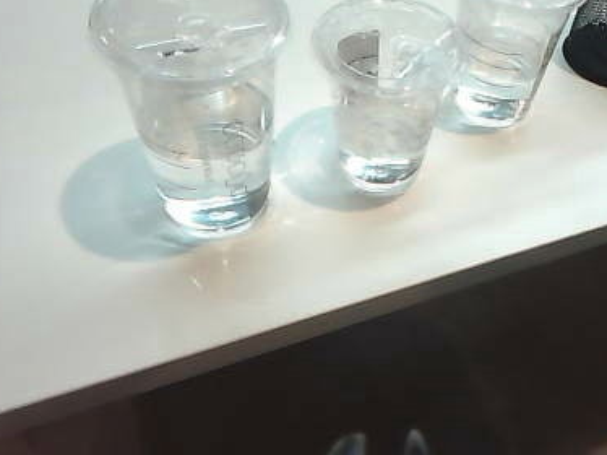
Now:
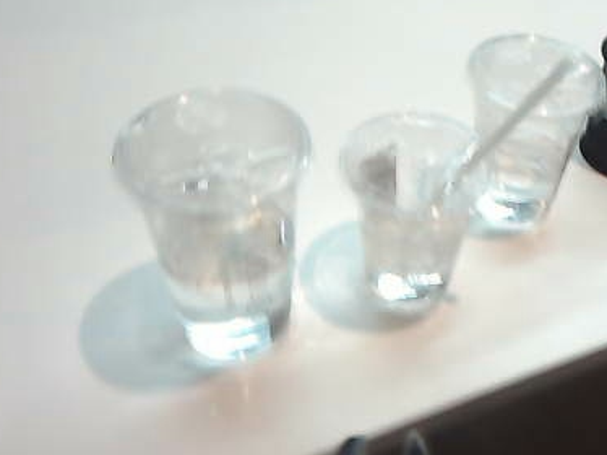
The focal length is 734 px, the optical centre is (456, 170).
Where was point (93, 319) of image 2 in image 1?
[75, 192]
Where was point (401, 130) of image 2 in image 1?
[378, 13]
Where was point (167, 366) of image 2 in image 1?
[149, 238]
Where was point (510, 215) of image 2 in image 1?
[488, 111]
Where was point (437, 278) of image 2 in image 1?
[411, 163]
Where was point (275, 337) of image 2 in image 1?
[253, 213]
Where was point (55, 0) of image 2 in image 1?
out of view
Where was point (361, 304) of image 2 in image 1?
[336, 186]
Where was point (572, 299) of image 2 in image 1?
[544, 193]
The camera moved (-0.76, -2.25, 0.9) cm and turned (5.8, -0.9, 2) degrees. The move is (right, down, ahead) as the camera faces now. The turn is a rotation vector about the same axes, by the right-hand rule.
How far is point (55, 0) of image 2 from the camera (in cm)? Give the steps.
In image 1: out of view, so can't triangulate
Estimated depth ≈ 72.4 cm
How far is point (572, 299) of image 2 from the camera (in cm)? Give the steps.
In image 1: (544, 193)
Lens distortion: small
With the camera's turn undone = (544, 193) rotated by (-5.8, 0.9, -2) degrees = (559, 265)
Shift in y = 265 - 299 = -34 px
Pixels from centre = 265 - 170 = 95 px
Depth = (focal length * move down - pixels from centre * move ahead) / shift = (734 * (-2.25) - 95 * 0.9) / (-34) = (-1651.5 - 85.5) / (-34) = -1737 / (-34) = 51.1 cm
